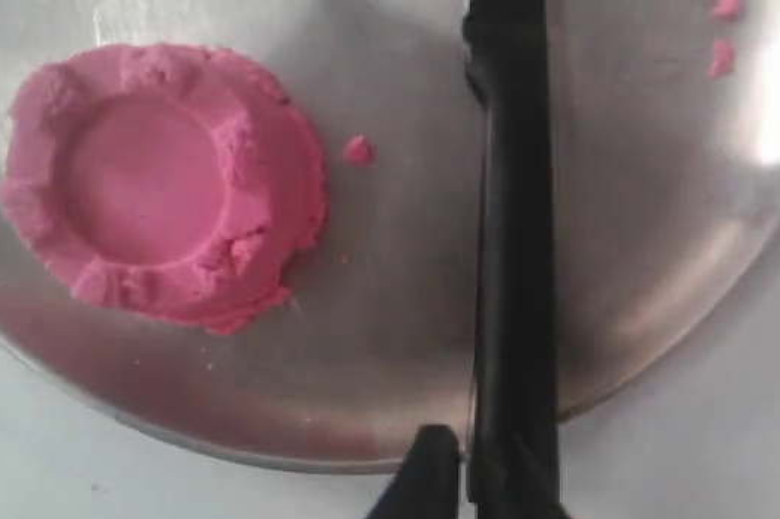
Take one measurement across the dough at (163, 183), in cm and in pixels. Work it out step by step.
Actual span ≈ 6.5 cm
Opposite edges: (134, 311), (195, 44)
Span in the image = √((195 - 134)² + (311 - 44)²) = 274 px
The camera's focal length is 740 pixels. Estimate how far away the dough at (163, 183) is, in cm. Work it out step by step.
Distance = focal length × actual span / span in the image = 740 × 6.5 / 274 = 17.6 cm
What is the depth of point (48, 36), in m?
0.213
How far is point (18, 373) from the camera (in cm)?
22.7
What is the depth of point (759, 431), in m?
0.214
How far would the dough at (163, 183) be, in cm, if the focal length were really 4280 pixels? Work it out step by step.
Distance = focal length × actual span / span in the image = 4280 × 6.5 / 274 = 101.5 cm
